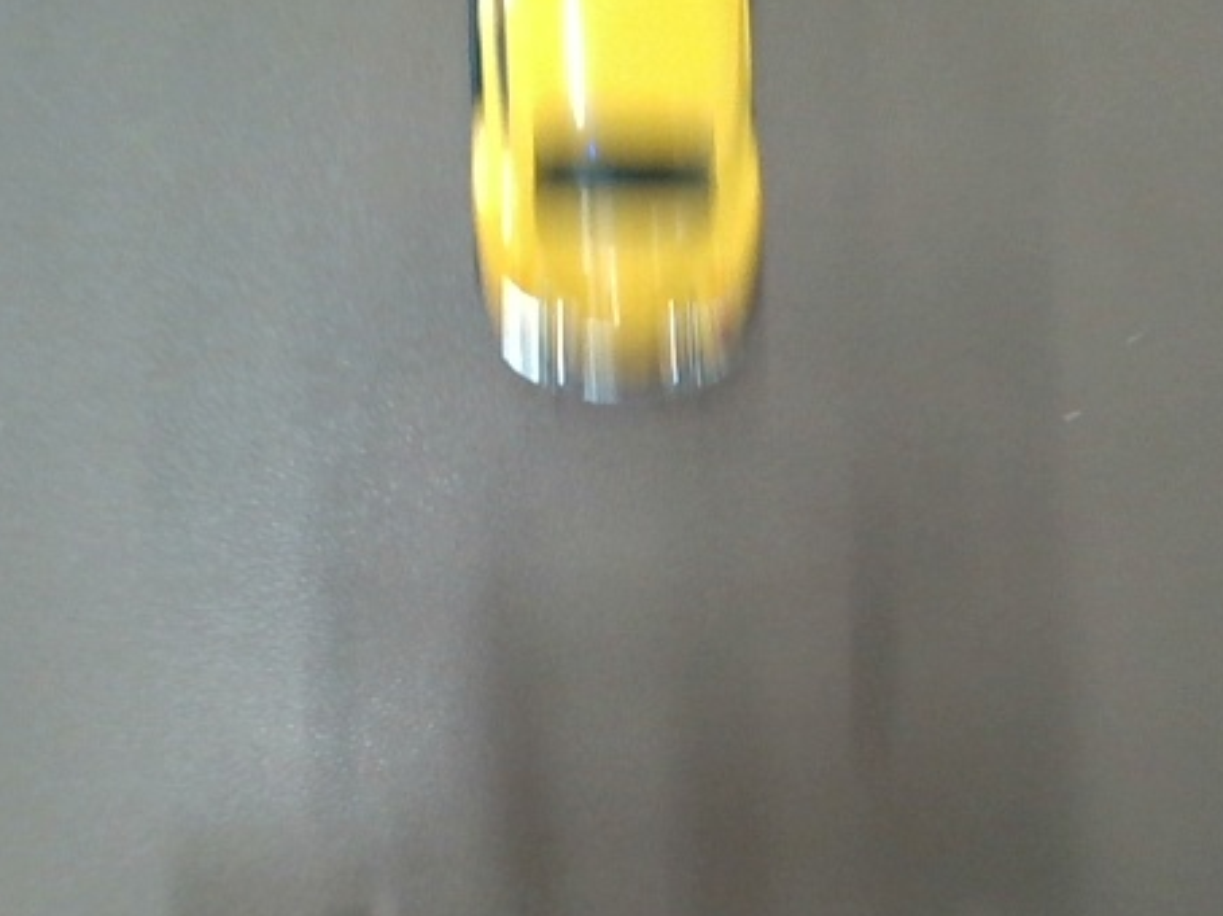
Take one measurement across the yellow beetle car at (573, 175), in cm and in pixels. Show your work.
Actual size ≈ 4.5 cm
Endpoints: (472, 177), (758, 173)
Size in the image = √((758 - 472)² + (177 - 173)²) = 286 px
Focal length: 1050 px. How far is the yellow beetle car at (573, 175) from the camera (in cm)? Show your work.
Depth = focal length × actual size / size in the image = 1050 × 4.5 / 286 = 16.5 cm
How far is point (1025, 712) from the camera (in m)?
0.19
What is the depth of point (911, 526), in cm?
18.7
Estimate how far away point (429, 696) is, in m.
0.18
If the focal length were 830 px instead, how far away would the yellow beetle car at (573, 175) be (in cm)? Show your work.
Depth = focal length × actual size / size in the image = 830 × 4.5 / 286 = 13.1 cm
